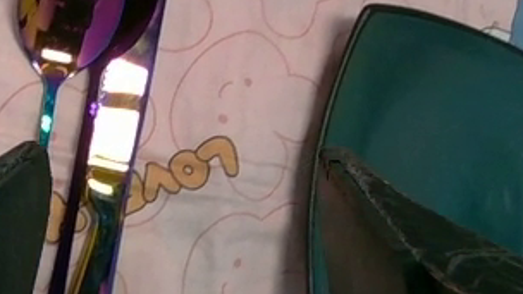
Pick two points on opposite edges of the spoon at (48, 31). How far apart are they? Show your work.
Physical span: about 3.5 cm
Edge pixels: (17, 16), (99, 57)
Span in the image = sqrt((99 - 17)^2 + (57 - 16)^2) = 92 px
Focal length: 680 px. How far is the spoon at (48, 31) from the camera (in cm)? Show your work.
Depth = focal length * physical span / span in the image = 680 * 3.5 / 92 = 25.9 cm
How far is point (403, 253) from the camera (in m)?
0.086
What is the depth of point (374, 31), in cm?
31.2
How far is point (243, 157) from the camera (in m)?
0.293
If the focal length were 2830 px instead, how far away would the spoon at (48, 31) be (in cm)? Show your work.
Depth = focal length * physical span / span in the image = 2830 * 3.5 / 92 = 107.7 cm
